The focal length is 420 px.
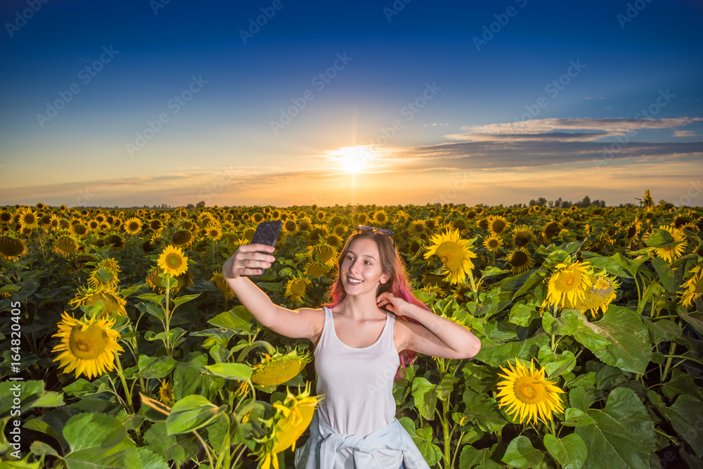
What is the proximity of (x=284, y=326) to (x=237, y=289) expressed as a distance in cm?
47

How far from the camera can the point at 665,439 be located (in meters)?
2.95

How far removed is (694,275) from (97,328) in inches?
141

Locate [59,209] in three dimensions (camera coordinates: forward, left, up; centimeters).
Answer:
(1517, 1050, 91)

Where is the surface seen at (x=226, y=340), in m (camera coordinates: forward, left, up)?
(2.30, 0.69, -0.58)

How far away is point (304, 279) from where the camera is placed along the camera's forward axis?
13.8ft

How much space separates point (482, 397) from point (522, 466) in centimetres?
44

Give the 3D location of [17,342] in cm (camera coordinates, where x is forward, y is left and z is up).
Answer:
(369, 292, -94)

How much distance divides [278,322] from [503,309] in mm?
1635

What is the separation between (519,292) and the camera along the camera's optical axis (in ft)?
8.67

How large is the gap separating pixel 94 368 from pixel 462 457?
7.63 ft

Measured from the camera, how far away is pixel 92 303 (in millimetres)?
2396

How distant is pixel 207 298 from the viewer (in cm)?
508

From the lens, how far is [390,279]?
311cm

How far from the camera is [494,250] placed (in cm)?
610

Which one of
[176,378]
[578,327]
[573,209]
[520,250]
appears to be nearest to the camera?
[176,378]

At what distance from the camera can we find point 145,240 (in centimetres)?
786

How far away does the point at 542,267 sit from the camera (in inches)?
104

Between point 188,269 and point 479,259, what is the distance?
394 centimetres

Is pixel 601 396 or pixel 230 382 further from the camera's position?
pixel 601 396

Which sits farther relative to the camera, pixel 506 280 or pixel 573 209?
pixel 573 209

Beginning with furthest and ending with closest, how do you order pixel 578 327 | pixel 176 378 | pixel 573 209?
pixel 573 209 > pixel 578 327 > pixel 176 378

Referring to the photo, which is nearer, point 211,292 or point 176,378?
point 176,378
